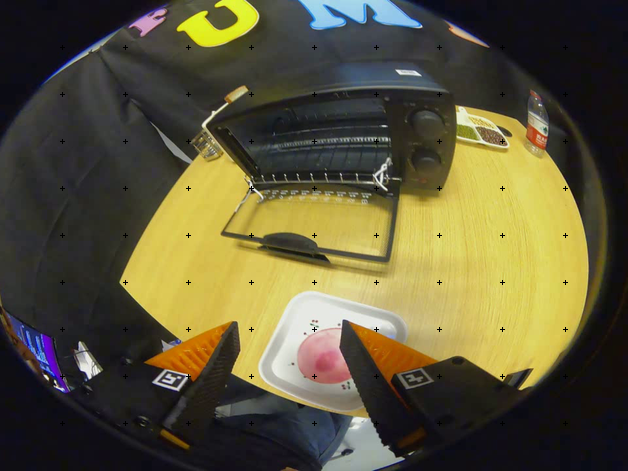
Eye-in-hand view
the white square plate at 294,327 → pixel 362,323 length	8.4 centimeters
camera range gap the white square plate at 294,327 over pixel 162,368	18.5 centimeters
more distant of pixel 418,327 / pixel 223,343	pixel 418,327
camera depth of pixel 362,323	22.3 centimeters
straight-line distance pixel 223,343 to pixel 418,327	21.0 centimeters
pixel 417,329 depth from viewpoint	20.0 centimeters
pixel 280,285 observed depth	28.2 centimeters
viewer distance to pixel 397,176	26.0 centimeters
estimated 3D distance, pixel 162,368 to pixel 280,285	22.8 centimeters
